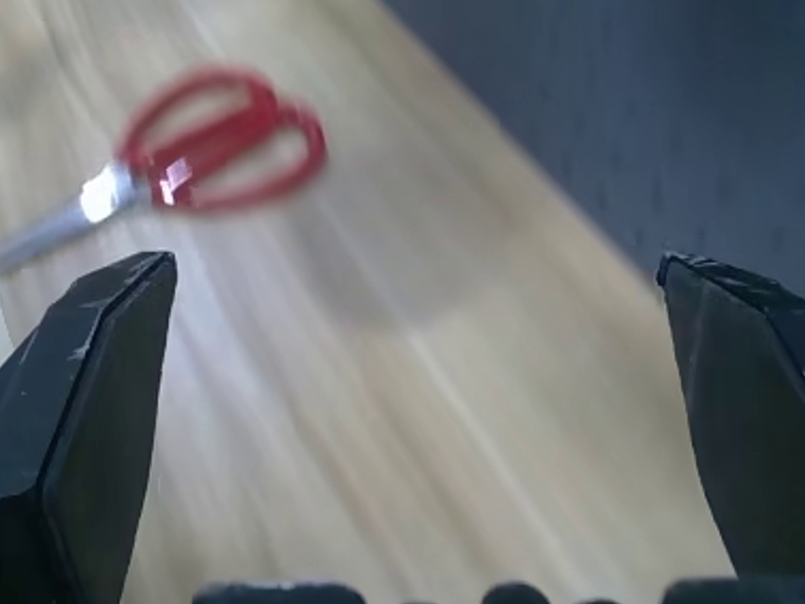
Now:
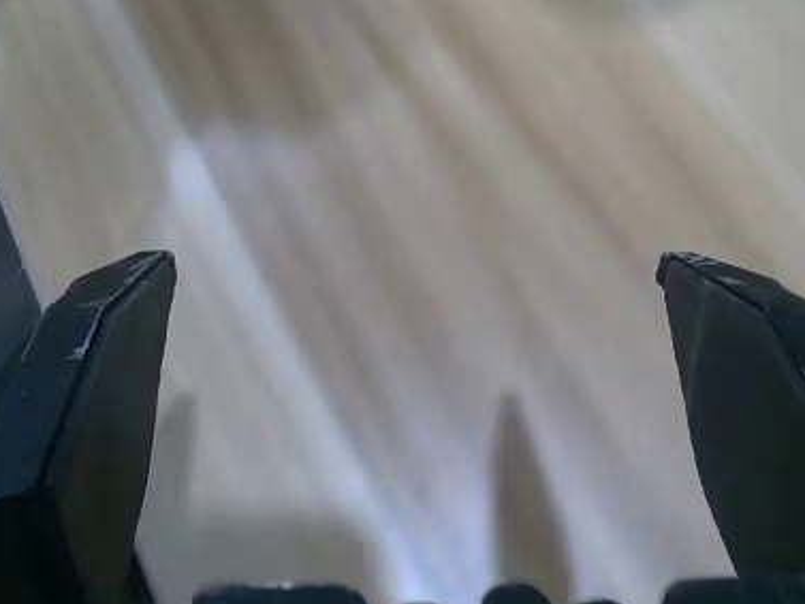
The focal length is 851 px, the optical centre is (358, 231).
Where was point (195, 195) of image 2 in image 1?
hidden
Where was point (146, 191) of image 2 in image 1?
out of view
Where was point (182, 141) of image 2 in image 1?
hidden
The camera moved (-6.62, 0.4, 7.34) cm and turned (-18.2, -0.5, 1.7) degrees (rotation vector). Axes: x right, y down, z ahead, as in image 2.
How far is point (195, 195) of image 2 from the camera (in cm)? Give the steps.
In image 1: hidden, so can't triangulate
Depth: about 22.3 cm
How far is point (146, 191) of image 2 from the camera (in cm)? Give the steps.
In image 1: out of view, so can't triangulate
Depth: about 22.4 cm
